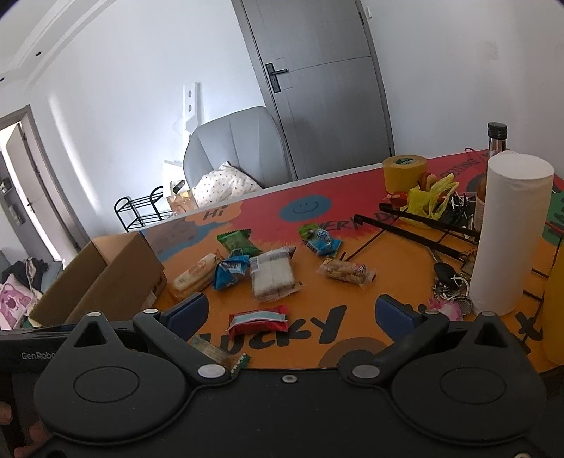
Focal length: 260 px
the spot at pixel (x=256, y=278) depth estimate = 0.31 metres
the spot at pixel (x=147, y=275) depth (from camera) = 0.34 metres
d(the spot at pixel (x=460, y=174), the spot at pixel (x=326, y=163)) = 1.64 metres
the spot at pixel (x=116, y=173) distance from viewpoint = 2.14 metres
